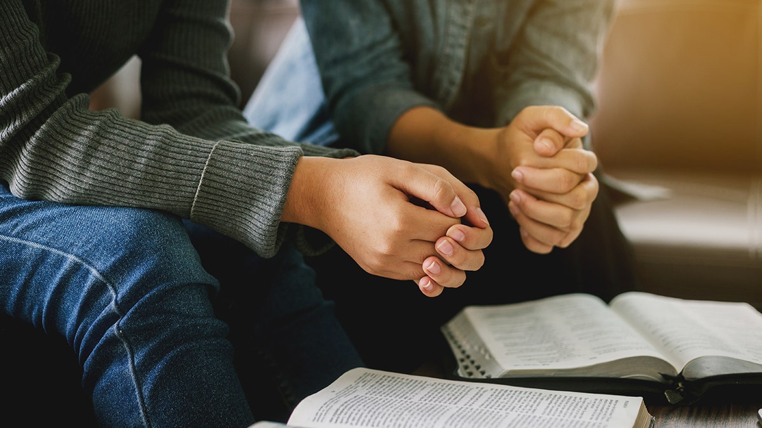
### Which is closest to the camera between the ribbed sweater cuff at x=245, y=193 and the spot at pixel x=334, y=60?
ribbed sweater cuff at x=245, y=193

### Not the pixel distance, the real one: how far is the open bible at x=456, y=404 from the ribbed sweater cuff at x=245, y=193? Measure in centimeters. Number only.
22.5

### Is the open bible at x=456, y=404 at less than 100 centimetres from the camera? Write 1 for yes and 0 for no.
1

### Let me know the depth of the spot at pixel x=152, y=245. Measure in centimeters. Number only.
64.6

